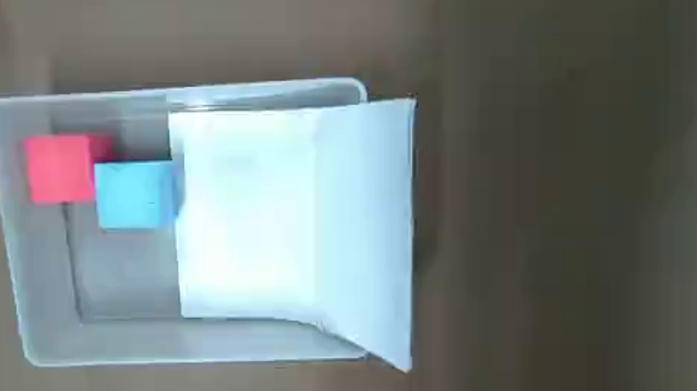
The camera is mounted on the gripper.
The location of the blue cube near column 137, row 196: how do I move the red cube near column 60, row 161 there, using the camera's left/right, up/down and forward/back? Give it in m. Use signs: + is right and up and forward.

[0.069, -0.032, 0.006]

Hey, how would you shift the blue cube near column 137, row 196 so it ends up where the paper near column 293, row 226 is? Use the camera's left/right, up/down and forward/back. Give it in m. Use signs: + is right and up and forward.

[0.143, -0.022, 0.062]

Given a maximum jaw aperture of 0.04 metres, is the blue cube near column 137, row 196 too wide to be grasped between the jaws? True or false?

true

